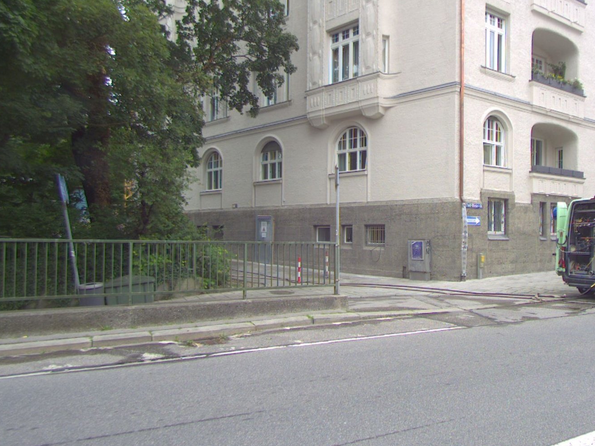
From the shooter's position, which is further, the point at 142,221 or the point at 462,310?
the point at 142,221

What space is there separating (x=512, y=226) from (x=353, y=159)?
6.82 metres

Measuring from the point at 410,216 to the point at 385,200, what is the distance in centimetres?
129

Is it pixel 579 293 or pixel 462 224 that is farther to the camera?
pixel 462 224

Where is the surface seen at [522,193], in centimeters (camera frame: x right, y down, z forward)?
(900, -113, 1702)

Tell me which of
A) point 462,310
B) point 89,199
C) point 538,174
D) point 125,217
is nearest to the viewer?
point 462,310

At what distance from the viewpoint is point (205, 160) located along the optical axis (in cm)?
2615

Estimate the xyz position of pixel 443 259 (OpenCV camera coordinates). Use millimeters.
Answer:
(5154, 1237, 15237)

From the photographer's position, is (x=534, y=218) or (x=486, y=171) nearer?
(x=486, y=171)

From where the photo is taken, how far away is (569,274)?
11.1 metres

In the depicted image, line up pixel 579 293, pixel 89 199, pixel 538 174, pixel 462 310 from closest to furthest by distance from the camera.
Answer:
pixel 462 310
pixel 579 293
pixel 89 199
pixel 538 174

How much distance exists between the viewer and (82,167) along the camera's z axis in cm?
1596

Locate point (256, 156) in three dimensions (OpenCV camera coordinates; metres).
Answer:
(-2.04, -3.25, 22.76)

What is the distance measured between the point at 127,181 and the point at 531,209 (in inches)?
580

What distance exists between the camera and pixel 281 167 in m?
21.2

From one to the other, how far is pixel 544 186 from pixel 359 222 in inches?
308

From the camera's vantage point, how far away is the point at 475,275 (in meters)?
15.2

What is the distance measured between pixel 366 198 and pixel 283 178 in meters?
4.98

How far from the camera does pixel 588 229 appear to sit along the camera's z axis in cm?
1111

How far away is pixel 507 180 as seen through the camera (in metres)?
16.6

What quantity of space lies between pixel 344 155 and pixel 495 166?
6157 millimetres

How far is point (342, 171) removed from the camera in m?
18.6

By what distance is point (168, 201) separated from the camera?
523 inches
